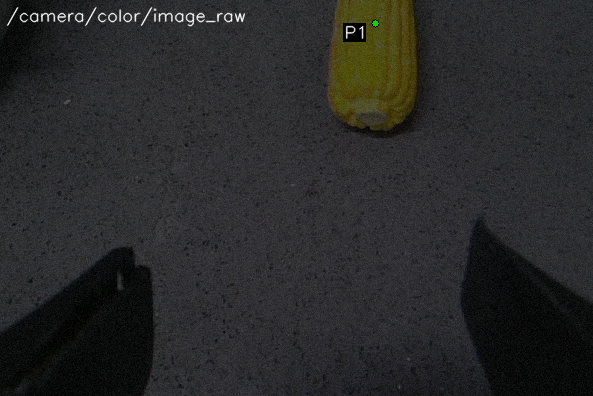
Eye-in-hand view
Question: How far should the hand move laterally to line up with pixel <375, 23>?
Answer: 43 mm right.

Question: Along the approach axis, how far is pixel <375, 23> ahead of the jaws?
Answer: Around 217 mm.

